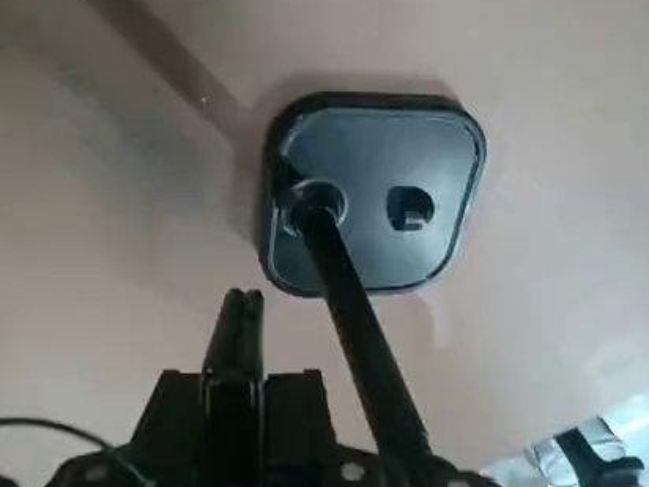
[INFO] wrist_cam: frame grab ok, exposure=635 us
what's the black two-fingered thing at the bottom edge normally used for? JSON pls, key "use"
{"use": "gripping and holding objects"}
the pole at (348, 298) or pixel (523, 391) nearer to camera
The pole at (348, 298).
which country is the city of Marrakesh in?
Marrakesh is in Morocco.
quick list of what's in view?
dark rounded-square plate, black rod, gripper, thin cable, silvery item with black part, pale surface
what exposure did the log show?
The log shows an exposure of 635 us.
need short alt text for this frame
Wrist view of black rod against dark plate
